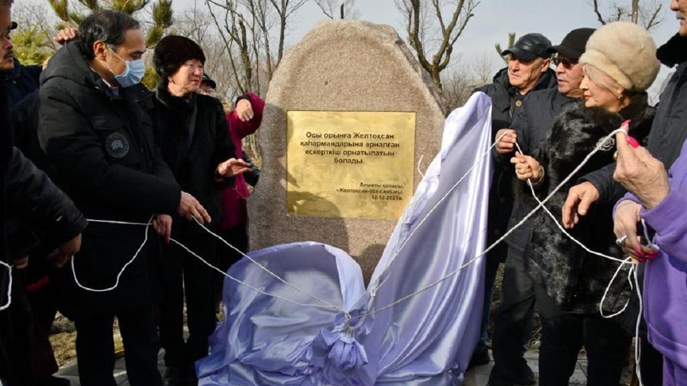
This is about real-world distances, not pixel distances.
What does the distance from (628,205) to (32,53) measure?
652cm

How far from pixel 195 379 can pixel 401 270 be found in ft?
4.37

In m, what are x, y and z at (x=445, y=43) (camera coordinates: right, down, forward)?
(1.94, -2.86, 10.88)

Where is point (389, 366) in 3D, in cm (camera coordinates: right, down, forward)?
(24, 92, 299)

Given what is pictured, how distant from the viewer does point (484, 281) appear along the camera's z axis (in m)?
3.25

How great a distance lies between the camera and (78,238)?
211 cm

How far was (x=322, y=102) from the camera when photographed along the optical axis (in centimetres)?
317

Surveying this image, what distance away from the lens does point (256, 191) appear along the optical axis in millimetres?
3314

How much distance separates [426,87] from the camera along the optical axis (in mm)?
3053

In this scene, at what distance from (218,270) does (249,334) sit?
466mm

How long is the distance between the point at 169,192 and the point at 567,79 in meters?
1.97

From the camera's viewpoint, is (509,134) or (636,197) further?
(509,134)

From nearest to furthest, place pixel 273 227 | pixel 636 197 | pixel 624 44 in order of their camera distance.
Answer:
pixel 636 197 → pixel 624 44 → pixel 273 227

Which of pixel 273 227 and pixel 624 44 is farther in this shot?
pixel 273 227

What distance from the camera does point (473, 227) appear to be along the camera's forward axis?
3004 mm

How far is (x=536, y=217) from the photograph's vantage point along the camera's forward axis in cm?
262

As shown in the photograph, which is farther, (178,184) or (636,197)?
(178,184)

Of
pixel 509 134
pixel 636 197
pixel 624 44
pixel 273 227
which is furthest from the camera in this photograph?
pixel 273 227

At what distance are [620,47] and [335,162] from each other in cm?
158

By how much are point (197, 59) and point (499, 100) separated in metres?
1.79

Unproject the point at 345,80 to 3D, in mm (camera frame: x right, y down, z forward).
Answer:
(11, -620, 3129)

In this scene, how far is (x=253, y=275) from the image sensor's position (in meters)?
3.29

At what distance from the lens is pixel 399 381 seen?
2.96 meters
